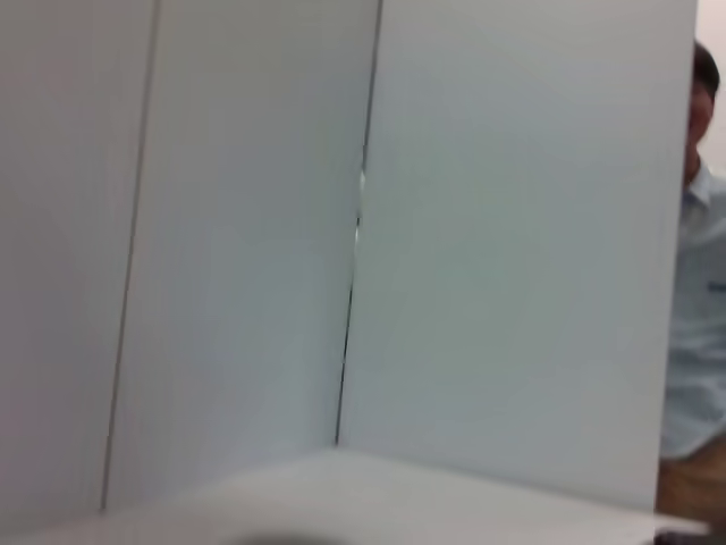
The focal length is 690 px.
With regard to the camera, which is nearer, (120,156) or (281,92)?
(120,156)

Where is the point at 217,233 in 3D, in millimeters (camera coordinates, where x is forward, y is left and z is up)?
(705, 141, 43)

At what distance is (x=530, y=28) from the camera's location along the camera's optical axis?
2.978ft

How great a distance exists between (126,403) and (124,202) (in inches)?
7.01

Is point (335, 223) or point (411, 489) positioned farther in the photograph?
point (335, 223)

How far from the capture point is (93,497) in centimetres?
59.6

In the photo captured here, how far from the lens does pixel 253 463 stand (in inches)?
31.74

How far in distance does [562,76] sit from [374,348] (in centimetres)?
43.5

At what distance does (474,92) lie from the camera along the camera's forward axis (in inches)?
36.85

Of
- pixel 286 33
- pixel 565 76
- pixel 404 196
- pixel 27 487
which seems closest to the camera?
pixel 27 487

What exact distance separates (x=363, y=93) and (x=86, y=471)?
0.61 metres

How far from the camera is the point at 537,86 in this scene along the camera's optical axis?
2.942 ft

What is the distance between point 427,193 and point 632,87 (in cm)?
28.5

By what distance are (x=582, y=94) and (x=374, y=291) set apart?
0.37m

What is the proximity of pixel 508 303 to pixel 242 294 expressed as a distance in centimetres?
35.0

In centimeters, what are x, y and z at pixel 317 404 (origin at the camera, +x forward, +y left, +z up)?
(92.5, 5.1, -17.4)

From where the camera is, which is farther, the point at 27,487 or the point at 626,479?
the point at 626,479

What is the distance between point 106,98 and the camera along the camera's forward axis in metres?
0.57

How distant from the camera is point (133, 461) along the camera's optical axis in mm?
633

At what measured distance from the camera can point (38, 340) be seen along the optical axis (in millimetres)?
530

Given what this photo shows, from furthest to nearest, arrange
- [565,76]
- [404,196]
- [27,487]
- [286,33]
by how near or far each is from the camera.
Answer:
[404,196]
[565,76]
[286,33]
[27,487]

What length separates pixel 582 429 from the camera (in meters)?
0.84

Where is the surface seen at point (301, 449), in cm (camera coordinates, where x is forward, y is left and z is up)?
(89.9, 7.0, -22.6)
